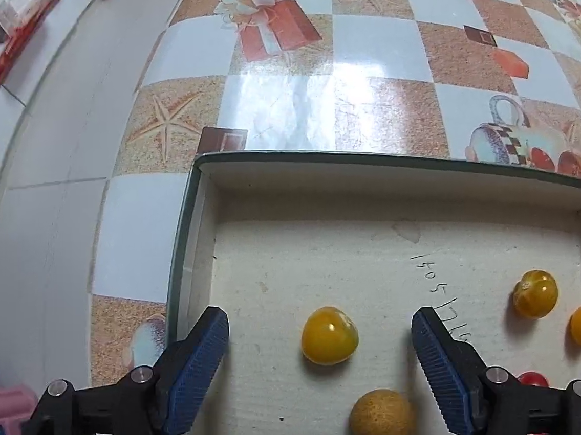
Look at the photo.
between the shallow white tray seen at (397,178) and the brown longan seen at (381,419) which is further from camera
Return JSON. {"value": "shallow white tray"}
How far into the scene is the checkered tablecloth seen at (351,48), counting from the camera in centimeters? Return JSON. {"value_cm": 17.7}
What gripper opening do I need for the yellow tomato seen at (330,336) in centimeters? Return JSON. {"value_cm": 2.2}
